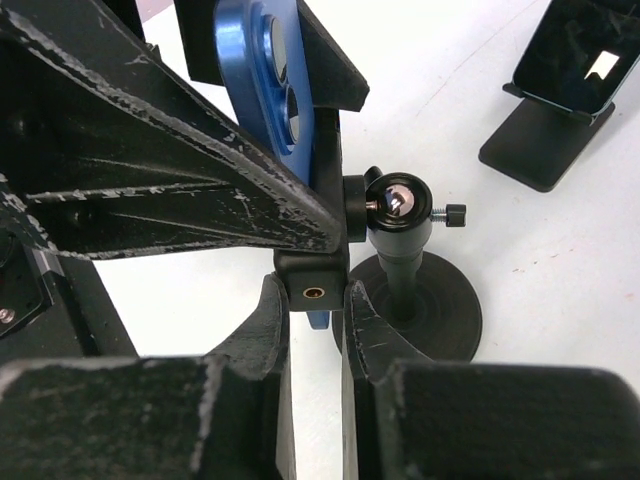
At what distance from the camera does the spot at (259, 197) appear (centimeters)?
10.3 cm
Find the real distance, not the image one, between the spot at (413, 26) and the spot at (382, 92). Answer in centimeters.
10.9 cm
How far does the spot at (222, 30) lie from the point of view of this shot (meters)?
0.085 m
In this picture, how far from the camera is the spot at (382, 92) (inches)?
16.6 in
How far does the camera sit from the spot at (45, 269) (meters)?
0.401 m
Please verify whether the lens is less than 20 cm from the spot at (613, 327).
no
